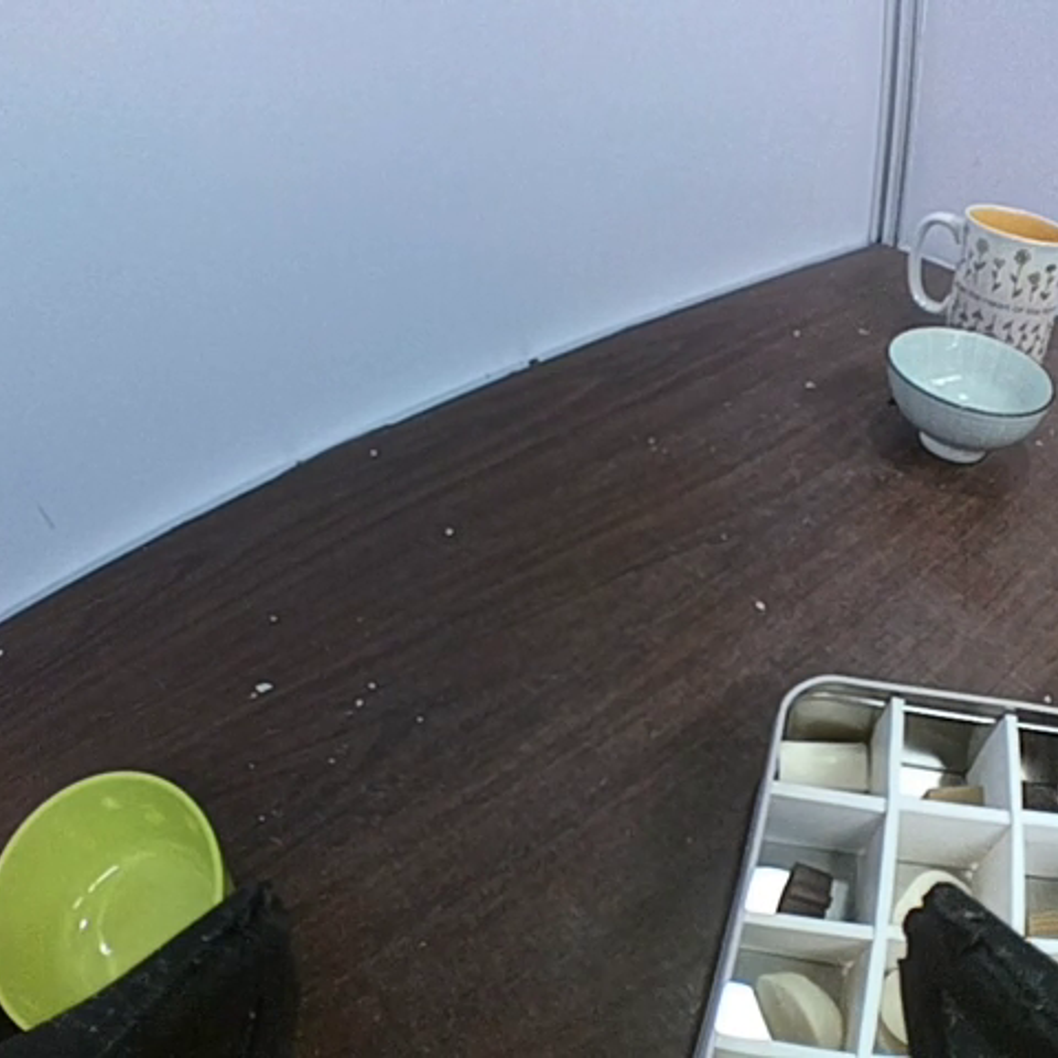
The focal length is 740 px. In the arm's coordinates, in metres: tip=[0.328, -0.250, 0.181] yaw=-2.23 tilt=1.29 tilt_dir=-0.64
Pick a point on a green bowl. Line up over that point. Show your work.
Green bowl: at (111, 869)
Where the gripper would land: below the image
Gap right in the image ≈ -0.216 m
Gap up in the image ≈ 0.063 m
Image right, in the arm's axes = (cos(yaw), sin(yaw)) = (cos(-2.23), sin(-2.23)) = (-0.612, -0.790)
Image up, in the arm's axes = (-sin(yaw), cos(yaw)) = (0.790, -0.612)
Move = gap right · image right + gap up · image up = -0.216 · (-0.612, -0.790) + 0.063 · (0.790, -0.612) = (0.182, 0.132) m
New position = tip + move = (0.328, -0.250) + (0.182, 0.132) = (0.510, -0.118) m
Distance to move = √(0.182² + 0.132²) = 0.225 m
Lined up before moving (within 0.02 m)? 0.225 ≥ 0.02, so no
